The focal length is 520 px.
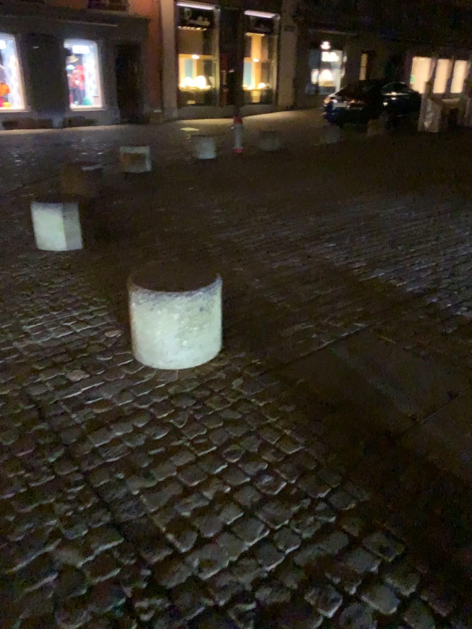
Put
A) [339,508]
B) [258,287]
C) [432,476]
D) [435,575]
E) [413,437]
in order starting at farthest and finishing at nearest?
[258,287] > [413,437] > [432,476] > [339,508] > [435,575]

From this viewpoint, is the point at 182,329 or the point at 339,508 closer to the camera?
the point at 339,508

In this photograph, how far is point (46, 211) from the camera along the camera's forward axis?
14.2 ft

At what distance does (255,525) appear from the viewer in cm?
171

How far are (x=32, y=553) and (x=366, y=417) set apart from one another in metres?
1.39

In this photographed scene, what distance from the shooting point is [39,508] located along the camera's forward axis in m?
1.76

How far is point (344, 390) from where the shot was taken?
245 cm

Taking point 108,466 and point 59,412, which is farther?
point 59,412

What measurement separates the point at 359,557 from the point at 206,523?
498 millimetres

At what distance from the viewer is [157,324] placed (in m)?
2.50

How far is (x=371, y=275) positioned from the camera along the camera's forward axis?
382cm

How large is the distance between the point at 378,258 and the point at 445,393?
76.3 inches

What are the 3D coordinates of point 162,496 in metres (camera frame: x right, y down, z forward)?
(-0.26, 0.67, 1.83)

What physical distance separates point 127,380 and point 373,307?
65.0 inches

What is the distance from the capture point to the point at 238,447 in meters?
2.07

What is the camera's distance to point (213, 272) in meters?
3.78

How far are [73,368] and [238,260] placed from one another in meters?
1.83

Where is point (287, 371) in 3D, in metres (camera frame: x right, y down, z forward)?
(0.27, 0.32, 2.60)

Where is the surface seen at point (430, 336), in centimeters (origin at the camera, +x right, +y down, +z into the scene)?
(111, 16, 293)

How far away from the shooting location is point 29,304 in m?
3.36

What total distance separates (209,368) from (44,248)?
7.87 ft

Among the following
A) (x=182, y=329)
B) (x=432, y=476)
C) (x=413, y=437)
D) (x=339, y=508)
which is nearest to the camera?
(x=339, y=508)
